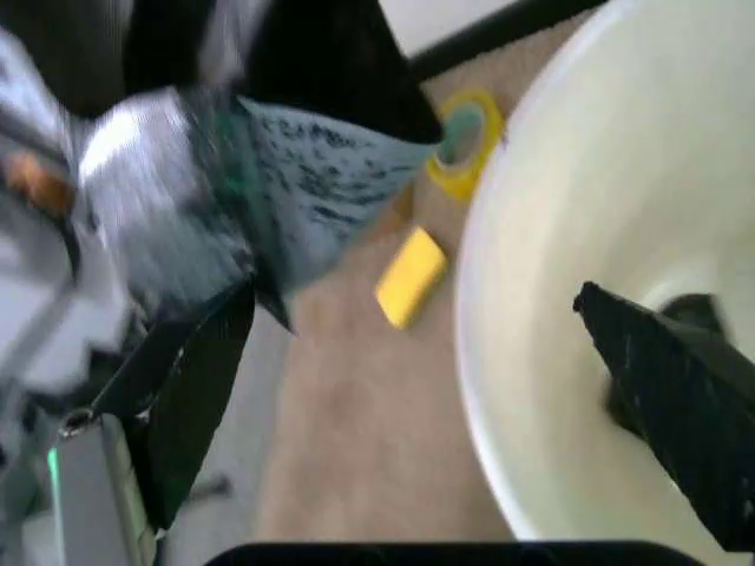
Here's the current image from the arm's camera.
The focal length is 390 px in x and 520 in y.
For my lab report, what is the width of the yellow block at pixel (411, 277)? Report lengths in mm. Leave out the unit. 71
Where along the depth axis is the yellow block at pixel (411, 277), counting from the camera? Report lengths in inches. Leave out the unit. 22.2
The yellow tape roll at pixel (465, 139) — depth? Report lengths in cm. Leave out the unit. 57.7
